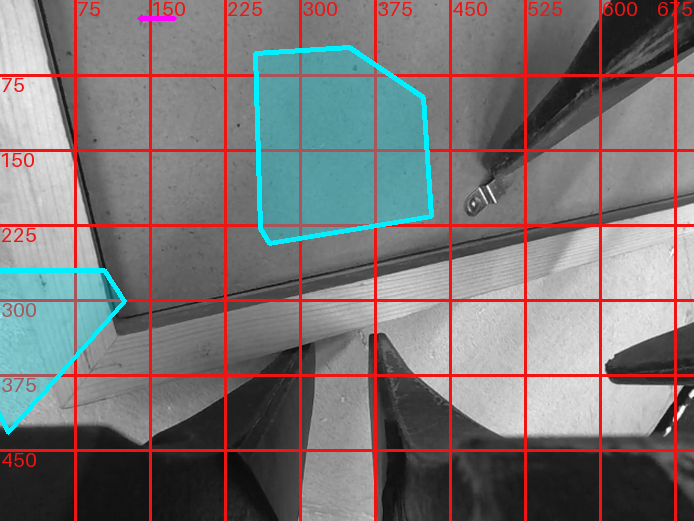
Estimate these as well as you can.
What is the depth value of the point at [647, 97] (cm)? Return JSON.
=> {"value_cm": 17.8}
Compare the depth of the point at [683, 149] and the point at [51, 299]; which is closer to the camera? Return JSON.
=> {"value": "point at [51, 299]"}
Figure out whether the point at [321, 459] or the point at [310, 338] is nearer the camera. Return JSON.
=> {"value": "point at [310, 338]"}
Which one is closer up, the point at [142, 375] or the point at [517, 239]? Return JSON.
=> {"value": "point at [142, 375]"}
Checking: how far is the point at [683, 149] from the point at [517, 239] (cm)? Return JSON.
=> {"value_cm": 10.5}
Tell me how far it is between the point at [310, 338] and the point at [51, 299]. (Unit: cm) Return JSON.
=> {"value_cm": 6.0}
